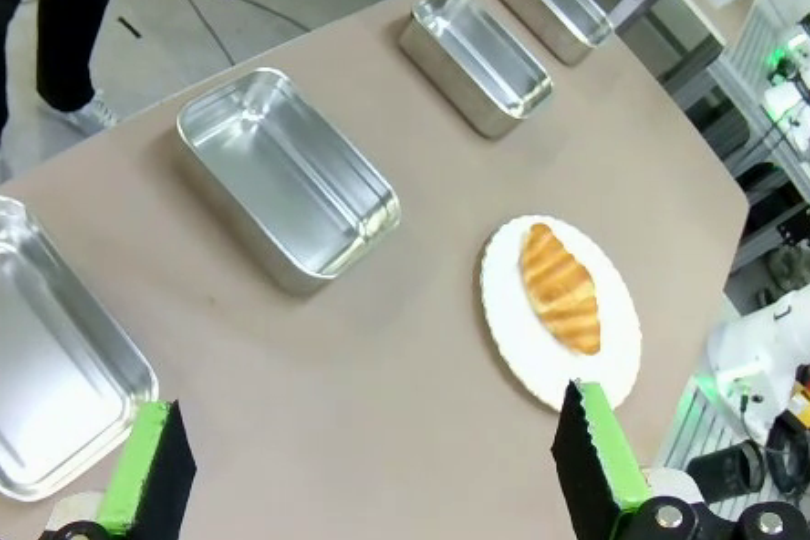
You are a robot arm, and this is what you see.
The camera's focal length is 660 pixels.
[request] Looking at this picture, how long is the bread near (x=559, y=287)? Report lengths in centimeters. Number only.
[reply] 14.8
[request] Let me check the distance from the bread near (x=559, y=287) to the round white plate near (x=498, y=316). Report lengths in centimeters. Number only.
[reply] 7.6
